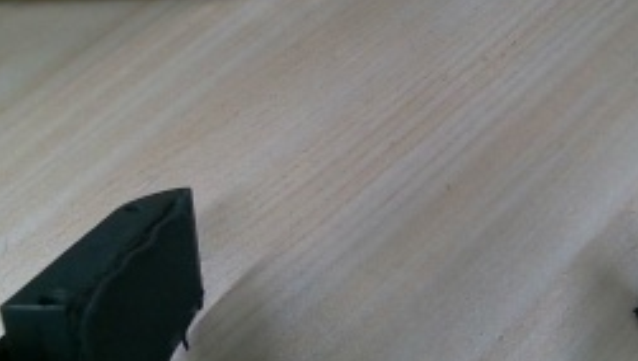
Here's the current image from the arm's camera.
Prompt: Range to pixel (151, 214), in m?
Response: 0.083 m

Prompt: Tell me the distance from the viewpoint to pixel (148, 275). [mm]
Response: 77 mm

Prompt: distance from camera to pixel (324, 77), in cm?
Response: 13.2 cm

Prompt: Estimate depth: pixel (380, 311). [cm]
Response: 10.3 cm

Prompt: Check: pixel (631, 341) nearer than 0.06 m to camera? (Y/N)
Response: N

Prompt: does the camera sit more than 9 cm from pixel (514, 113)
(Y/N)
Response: Y

